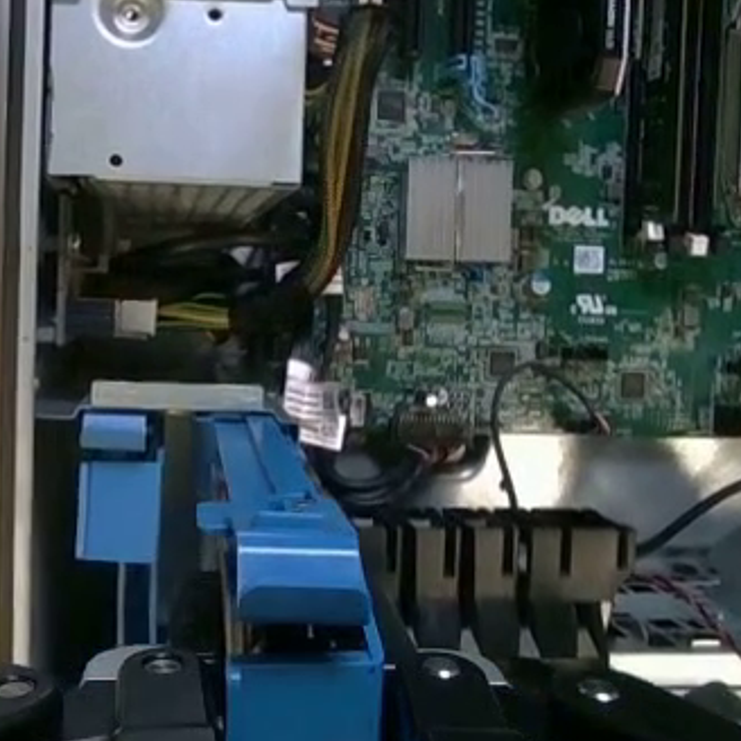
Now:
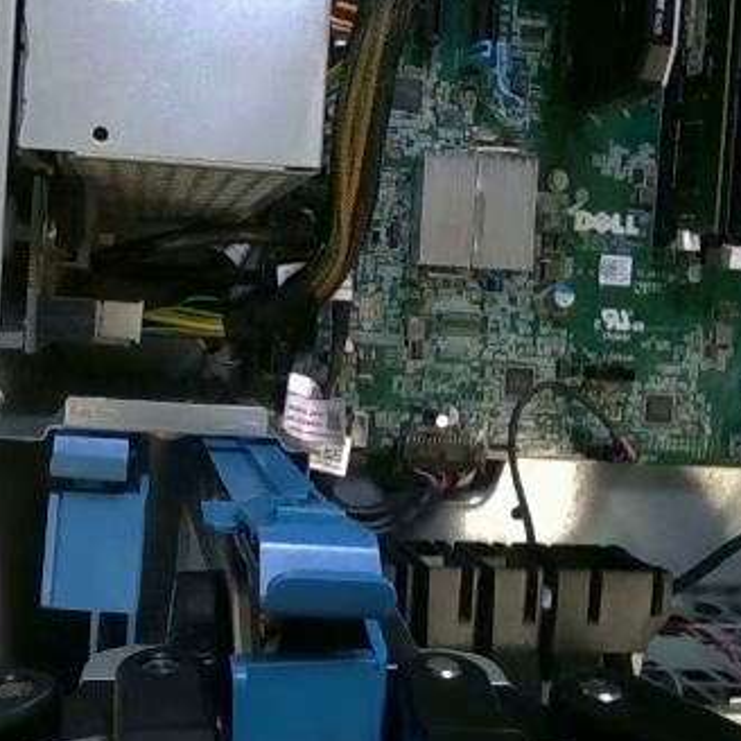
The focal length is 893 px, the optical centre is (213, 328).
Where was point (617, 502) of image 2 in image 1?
[598, 472]
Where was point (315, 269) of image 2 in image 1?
[307, 267]
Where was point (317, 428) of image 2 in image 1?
[314, 407]
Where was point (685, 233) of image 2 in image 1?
[650, 224]
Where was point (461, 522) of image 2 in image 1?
[452, 493]
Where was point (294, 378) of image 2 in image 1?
[293, 364]
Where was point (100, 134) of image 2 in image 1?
[116, 161]
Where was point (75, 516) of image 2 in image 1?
[103, 481]
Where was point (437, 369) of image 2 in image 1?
[426, 354]
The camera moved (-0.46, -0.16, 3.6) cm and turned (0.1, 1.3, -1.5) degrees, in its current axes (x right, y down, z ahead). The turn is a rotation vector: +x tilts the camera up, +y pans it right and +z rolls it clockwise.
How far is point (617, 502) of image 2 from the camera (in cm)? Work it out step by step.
Match in image 1: (598, 472)
Lens distortion: small
With the camera's turn undone = (598, 472) rotated by (-0.1, -1.3, 1.5) degrees = (570, 482)
Parallax in x = 570 − 617 = -47 px
Pixels from centre = 570 − 213 = 357 px
Depth = (focal length × move right − pixels from centre × move ahead) ÷ parallax = (893 × (-0.46) − 357 × 3.6) ÷ (-47) = (-410.78 − 1285.2) ÷ (-47) = -1695.98 ÷ (-47) = 36.1 cm
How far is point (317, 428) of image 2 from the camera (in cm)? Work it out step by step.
Match in image 1: (314, 407)
Lens distortion: small
With the camera's turn undone = (314, 407) rotated by (-0.1, -1.3, 1.5) degrees = (291, 411)
Parallax in x = 291 − 317 = -26 px
Pixels from centre = 291 − 213 = 78 px
Depth = (focal length × move right − pixels from centre × move ahead) ÷ parallax = (893 × (-0.46) − 78 × 3.6) ÷ (-26) = (-410.78 − 280.8) ÷ (-26) = -691.58 ÷ (-26) = 26.6 cm
